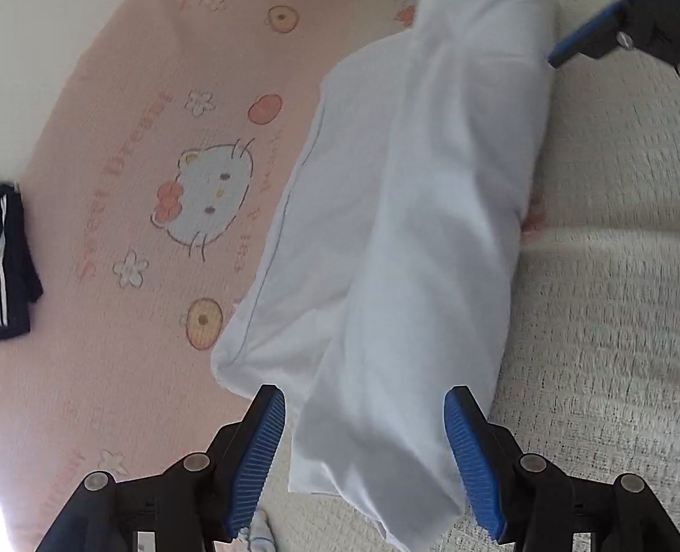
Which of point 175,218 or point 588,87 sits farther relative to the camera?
point 175,218

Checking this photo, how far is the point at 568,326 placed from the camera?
0.162m

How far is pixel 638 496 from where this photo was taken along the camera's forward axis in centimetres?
4.7

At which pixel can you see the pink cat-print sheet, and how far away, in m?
[134,133], 0.497 m

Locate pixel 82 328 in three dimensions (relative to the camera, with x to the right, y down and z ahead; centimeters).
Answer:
(-41.5, 7.7, 46.3)

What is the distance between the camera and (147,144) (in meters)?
0.504

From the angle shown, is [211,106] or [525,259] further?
[211,106]

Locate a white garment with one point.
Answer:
(426, 191)

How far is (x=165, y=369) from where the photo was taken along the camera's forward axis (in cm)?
48.9

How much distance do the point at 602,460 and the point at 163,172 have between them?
621 mm

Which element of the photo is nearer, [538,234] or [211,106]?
[538,234]

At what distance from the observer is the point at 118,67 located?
481 mm

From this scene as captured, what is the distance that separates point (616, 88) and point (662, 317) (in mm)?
158

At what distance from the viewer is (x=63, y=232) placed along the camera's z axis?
1.503ft

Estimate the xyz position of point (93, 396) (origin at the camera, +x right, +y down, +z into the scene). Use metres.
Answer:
(-0.407, 0.188, 0.461)

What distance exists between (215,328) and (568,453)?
1.535 ft

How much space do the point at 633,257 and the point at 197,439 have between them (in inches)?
22.36

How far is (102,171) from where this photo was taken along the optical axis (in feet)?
1.575

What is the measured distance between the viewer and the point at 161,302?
1.631 feet
